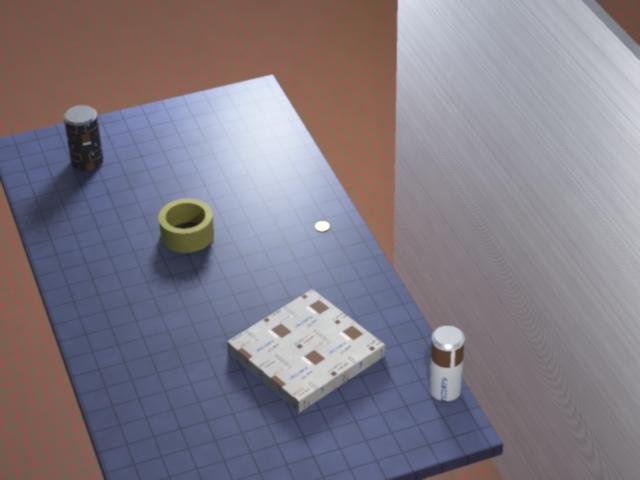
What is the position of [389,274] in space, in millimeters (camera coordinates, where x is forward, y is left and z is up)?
(2745, -128, -64)

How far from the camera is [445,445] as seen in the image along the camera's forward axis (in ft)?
7.98

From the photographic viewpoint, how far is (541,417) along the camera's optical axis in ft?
10.05

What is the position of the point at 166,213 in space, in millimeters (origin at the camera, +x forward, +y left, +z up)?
(2817, 291, 50)

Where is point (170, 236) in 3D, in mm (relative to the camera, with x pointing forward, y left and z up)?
(2786, 280, 7)

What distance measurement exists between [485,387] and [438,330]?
93.2 centimetres

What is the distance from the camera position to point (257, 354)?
2556 millimetres

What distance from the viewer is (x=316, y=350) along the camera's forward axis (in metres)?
2.56

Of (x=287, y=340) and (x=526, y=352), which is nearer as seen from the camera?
(x=287, y=340)

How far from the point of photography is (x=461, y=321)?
3381 millimetres

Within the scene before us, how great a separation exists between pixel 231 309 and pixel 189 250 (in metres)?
0.18

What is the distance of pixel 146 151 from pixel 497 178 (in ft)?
2.34

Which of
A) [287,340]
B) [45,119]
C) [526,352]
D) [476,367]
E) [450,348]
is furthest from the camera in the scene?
[45,119]

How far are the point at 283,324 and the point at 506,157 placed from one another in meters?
0.60

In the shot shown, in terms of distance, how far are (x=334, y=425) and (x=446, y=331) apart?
0.24 meters

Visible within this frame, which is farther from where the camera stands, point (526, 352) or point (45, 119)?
point (45, 119)

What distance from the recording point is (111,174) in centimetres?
298.5

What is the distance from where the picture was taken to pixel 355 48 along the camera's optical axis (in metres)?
4.71

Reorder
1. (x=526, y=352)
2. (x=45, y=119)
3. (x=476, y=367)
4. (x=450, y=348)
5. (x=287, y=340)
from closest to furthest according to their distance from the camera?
(x=450, y=348), (x=287, y=340), (x=526, y=352), (x=476, y=367), (x=45, y=119)

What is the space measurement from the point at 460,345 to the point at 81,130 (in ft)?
3.09

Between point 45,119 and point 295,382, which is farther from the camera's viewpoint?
point 45,119

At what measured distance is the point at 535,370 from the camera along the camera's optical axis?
3.03 metres

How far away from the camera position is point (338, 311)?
103.61 inches
